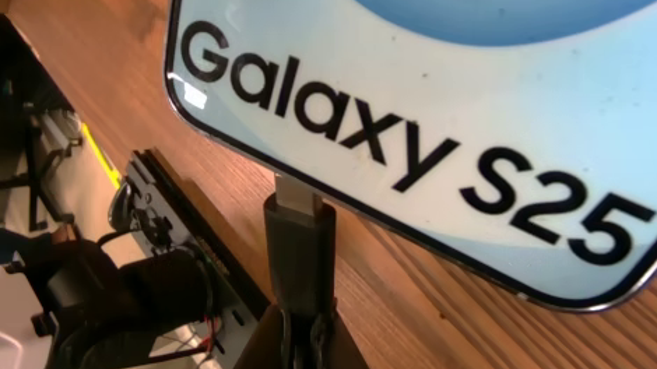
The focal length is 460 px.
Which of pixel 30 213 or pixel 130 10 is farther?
pixel 30 213

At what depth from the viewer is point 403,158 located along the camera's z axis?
58 mm

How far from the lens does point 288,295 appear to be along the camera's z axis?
0.285 ft

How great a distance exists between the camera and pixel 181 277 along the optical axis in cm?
36.2

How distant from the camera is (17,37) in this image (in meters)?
1.772

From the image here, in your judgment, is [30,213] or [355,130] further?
[30,213]

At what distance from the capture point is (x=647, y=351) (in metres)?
0.235

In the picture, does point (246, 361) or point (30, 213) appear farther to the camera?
point (30, 213)

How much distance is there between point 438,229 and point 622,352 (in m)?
0.239

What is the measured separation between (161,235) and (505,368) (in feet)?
0.986

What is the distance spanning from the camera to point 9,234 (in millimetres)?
2051

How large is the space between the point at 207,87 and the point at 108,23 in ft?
1.604

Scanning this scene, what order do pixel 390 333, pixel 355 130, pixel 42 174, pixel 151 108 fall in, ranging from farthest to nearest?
1. pixel 42 174
2. pixel 151 108
3. pixel 390 333
4. pixel 355 130

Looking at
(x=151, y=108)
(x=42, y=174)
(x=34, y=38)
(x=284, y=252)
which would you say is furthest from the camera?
(x=42, y=174)

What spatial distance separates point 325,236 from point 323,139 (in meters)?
0.024

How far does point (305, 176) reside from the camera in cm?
6.6

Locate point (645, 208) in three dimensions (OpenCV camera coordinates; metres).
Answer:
(0.033, 0.003, 0.050)

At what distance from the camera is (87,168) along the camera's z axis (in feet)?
6.787

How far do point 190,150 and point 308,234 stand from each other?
1.192 ft

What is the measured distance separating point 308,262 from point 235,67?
0.122 ft

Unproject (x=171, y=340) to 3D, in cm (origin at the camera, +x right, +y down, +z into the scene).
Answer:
(-12.1, 11.9, 34.7)

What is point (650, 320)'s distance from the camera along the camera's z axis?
0.232 metres

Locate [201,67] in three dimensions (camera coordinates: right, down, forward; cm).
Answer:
(-1.9, -1.7, 6.5)
